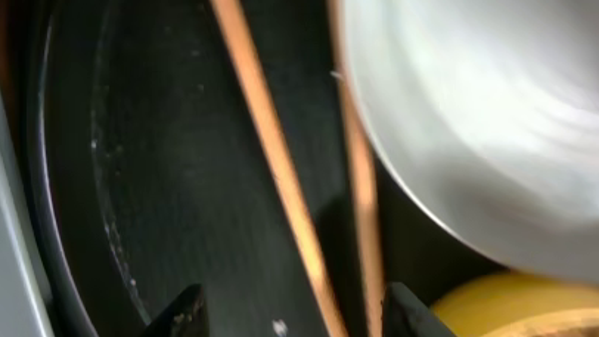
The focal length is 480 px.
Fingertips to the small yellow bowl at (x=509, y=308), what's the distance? Around 90 mm, I'd say.
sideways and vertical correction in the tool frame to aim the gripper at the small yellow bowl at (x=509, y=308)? The gripper should go 66 mm right and 43 mm down.
